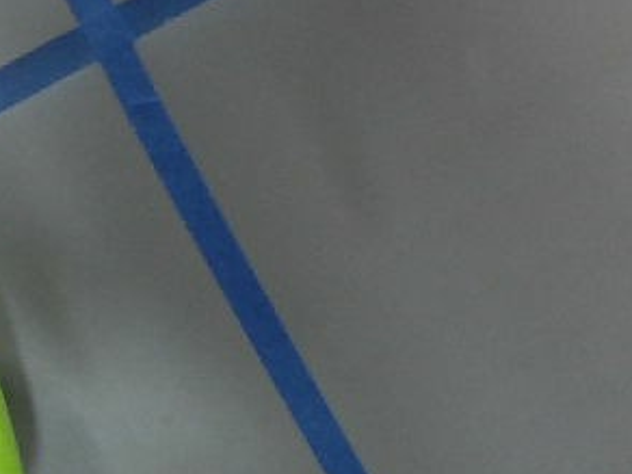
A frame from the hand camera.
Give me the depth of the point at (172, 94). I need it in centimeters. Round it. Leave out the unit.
26

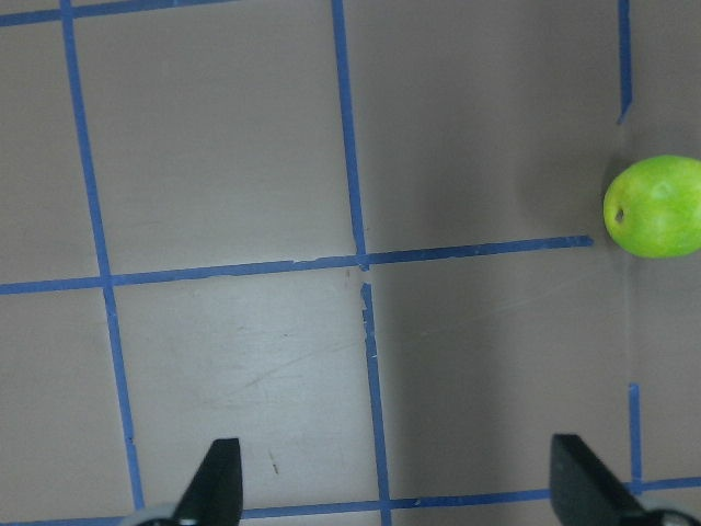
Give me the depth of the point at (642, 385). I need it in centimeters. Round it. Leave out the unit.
47

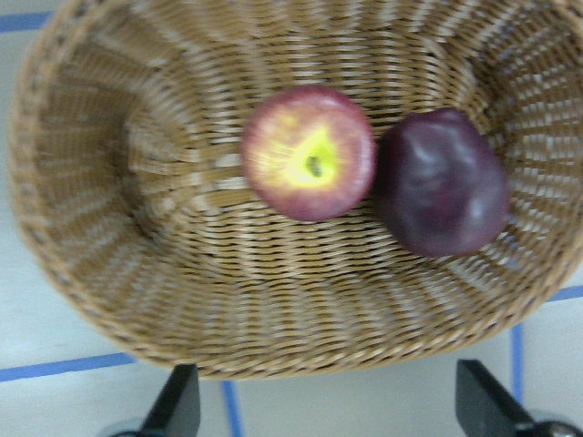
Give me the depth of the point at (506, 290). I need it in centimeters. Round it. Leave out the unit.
28

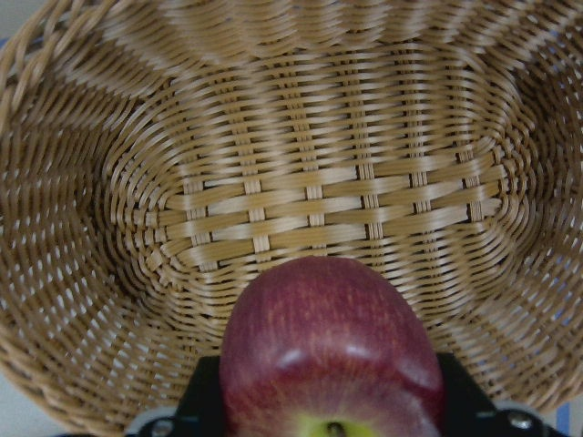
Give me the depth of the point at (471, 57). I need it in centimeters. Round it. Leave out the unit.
24

